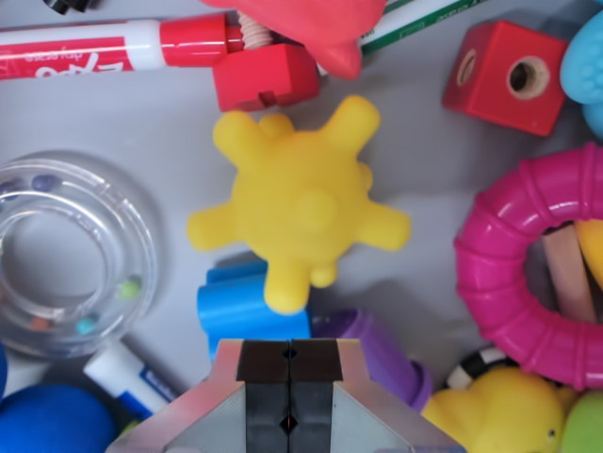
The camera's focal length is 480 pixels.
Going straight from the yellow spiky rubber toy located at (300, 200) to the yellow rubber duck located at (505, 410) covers 5.2 inches.
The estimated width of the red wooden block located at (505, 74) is 1.5 inches.
